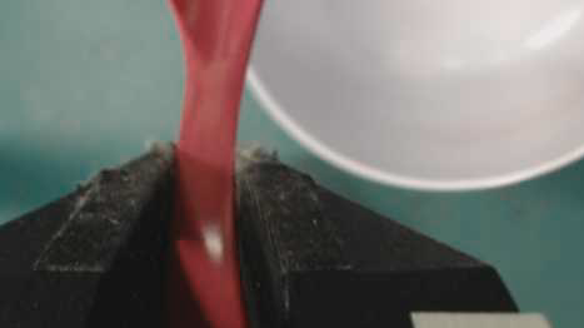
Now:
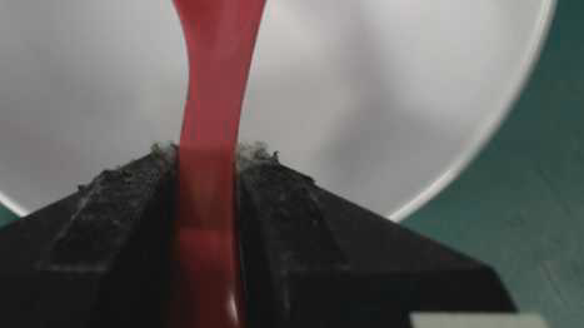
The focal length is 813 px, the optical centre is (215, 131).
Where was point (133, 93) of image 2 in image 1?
[382, 77]
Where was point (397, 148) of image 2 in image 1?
out of view
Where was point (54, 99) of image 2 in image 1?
[321, 69]
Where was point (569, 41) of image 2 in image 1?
out of view
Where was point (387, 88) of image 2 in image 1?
out of view
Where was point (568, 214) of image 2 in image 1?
out of view
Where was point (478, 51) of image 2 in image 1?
out of view
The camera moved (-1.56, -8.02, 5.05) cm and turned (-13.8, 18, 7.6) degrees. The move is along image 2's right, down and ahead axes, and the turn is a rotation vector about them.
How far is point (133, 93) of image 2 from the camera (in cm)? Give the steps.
Match in image 1: (382, 77)
Lens distortion: small
Without the rotation = (382, 77) rotated by (13.8, -18, -7.6) degrees = (103, -131)
Disparity in y = -131 - 93 = -224 px
Pixels from centre = -131 - 131 = -262 px
Depth = (focal length * move down - pixels from centre * move ahead) / disparity = (813 * (-8.02) - (-262) * 5.05) / (-224) = (-6520.26 - (-1323.1)) / (-224) = -5197.16 / (-224) = 23.2 cm
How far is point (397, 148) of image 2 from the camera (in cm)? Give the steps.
Match in image 1: out of view, so can't triangulate
Depth ~ 19.4 cm
